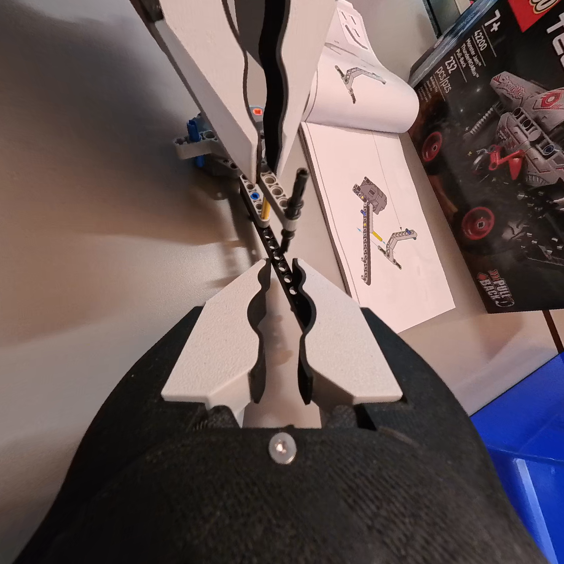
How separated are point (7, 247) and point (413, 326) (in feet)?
0.914

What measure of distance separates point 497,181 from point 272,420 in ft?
0.948

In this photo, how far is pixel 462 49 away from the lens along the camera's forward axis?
218 millimetres

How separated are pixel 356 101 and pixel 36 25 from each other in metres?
0.220

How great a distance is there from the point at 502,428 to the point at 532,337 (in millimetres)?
178

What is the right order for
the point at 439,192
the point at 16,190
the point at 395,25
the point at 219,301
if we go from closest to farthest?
the point at 219,301
the point at 16,190
the point at 439,192
the point at 395,25

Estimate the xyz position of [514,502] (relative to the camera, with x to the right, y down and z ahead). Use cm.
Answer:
(15.6, 14.8, 16.0)

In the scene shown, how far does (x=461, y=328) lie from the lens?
0.245m

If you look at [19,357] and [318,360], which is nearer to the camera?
[318,360]

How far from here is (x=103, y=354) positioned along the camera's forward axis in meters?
0.123

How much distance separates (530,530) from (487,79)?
13.55 inches

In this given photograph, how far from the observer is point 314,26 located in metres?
0.086

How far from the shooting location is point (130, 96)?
0.156 m

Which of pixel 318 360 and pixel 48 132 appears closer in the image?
pixel 318 360

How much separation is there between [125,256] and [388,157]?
0.840 feet

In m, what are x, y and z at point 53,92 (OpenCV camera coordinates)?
(-0.132, -0.110, 0.138)

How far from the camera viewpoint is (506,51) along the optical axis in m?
0.197

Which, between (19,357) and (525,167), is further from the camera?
(525,167)

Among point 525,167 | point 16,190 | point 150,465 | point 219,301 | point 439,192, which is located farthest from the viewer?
point 439,192

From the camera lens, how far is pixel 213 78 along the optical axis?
82 mm

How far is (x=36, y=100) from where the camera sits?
5.28 inches

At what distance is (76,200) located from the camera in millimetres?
132

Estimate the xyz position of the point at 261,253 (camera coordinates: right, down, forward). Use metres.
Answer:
(-0.014, -0.020, 0.172)
